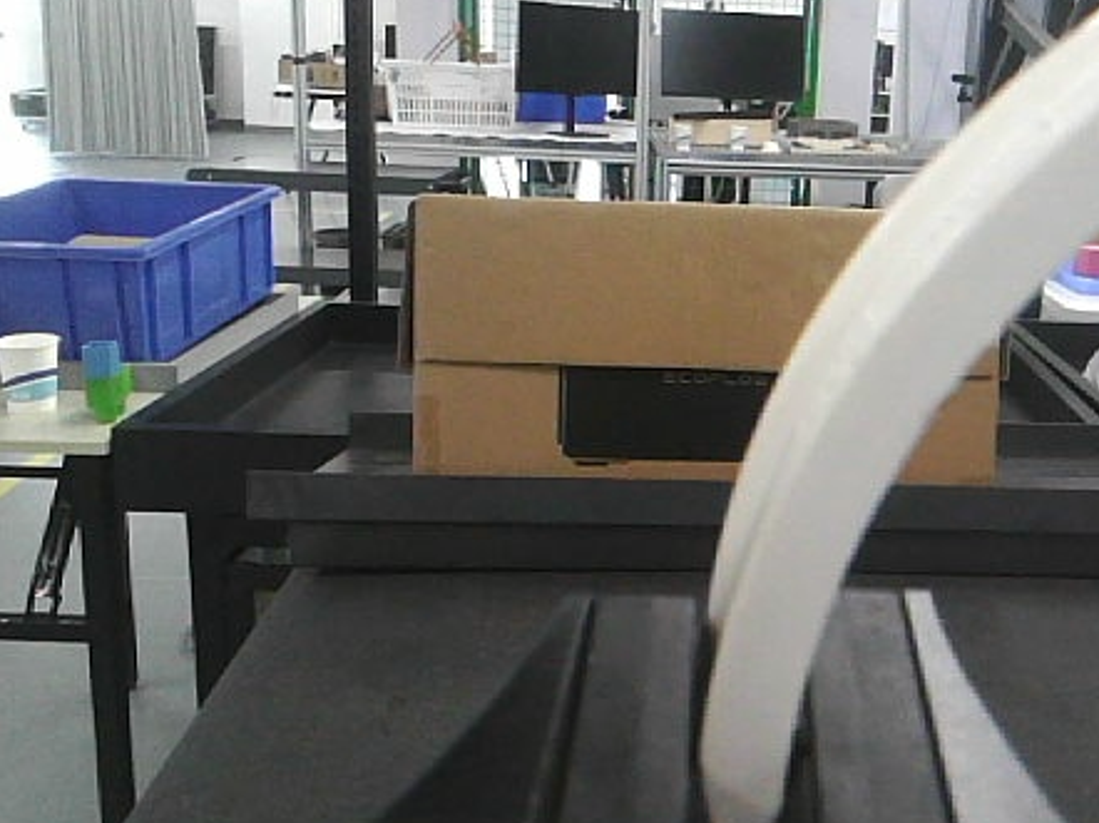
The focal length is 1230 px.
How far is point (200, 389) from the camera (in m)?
1.37
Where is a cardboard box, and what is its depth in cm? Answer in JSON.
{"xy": [593, 336], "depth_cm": 92.7}
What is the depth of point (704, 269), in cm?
92.7
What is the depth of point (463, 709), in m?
0.76
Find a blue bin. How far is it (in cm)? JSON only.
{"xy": [195, 262], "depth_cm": 151.9}
